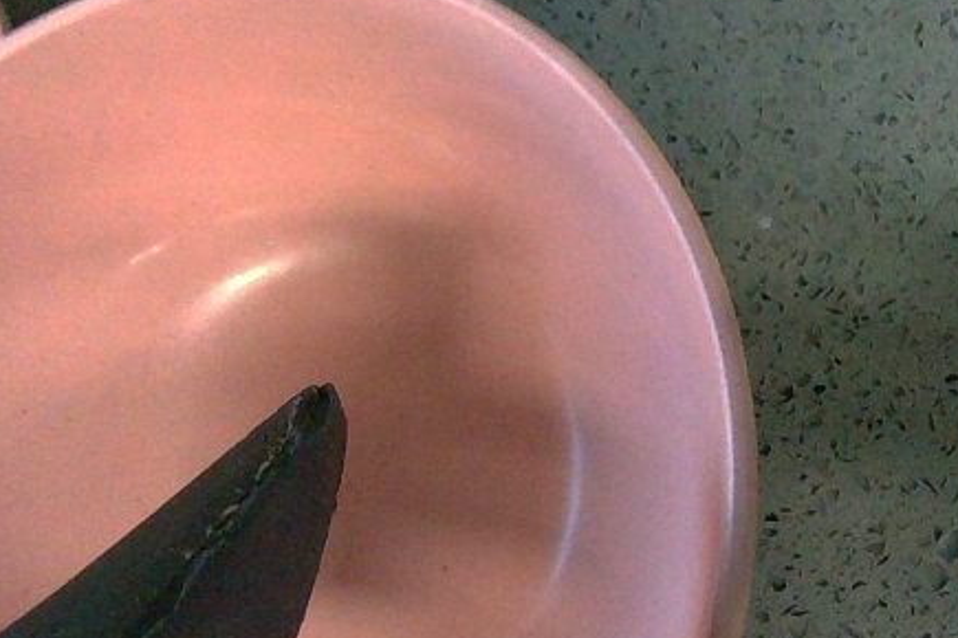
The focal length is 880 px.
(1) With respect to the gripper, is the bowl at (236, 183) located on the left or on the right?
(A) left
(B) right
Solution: (A)
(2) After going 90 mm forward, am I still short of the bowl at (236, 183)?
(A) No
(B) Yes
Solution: (A)
